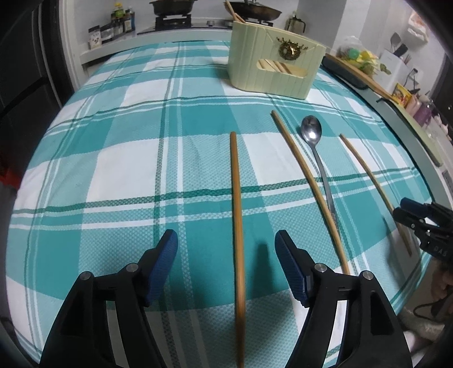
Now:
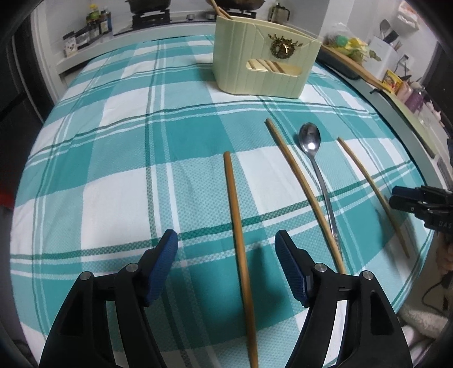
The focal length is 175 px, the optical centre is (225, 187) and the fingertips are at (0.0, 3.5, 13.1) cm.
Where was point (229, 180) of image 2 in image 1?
[232, 154]
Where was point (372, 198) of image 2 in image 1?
[372, 190]
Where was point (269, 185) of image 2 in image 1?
[269, 162]
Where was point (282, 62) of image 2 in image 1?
[289, 63]
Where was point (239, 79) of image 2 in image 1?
[250, 77]
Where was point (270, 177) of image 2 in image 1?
[271, 156]
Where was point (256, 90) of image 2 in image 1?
[265, 88]
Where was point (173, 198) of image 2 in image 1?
[181, 164]
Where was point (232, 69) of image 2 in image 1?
[244, 67]
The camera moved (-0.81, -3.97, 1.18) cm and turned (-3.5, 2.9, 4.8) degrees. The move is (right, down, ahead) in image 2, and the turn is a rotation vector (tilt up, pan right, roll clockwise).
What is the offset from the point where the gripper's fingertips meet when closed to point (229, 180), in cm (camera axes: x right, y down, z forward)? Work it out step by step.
Match in image 1: (232, 154)
Lens distortion: small
Corrected for the turn = (232, 154) rotated by (3.5, -2.9, -4.8) degrees = (220, 143)
Shift in y = 143 − 180 = -37 px
Pixels from centre = 143 − 187 = -44 px
Depth = (focal length × move down − pixels from centre × move ahead) ÷ shift = (175 × (-3.97) − (-44) × 1.18) ÷ (-37) = (-694.75 − (-51.92)) ÷ (-37) = -642.83 ÷ (-37) = 17.4 cm
Right of the camera = (x − centre x) × depth ÷ focal length = (229 − 225) × 17.4 ÷ 175 = 0.4 cm
Down from the camera = (y − centre y) × depth ÷ focal length = (180 − 187) × 17.4 ÷ 175 = -0.7 cm
Offset = (right, down, depth) − fingertips = (0.4, -0.7, 17.4) − (0.0, 3.5, 13.1) = (0.4, -4.2, 4.3) cm
Would closing now pinch that exact spot? no
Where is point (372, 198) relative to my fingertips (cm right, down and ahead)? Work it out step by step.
Match in image 1: (372, 190)
Lens distortion: too large to triangulate
Depth by eye ≈ 18.2 cm
Right of the camera ≈ 20.8 cm
Down from the camera ≈ 1.5 cm
Offset = (right, down, depth) − fingertips = (20.8, 1.5, 18.2) − (0.0, 3.5, 13.1) = (20.8, -2.0, 5.1) cm
Would closing now pinch that exact spot? no
